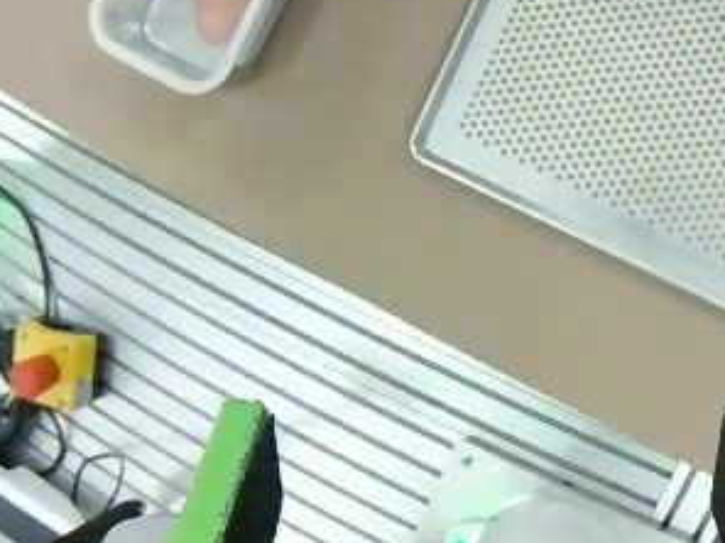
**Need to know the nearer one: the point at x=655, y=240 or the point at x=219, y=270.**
point at x=655, y=240

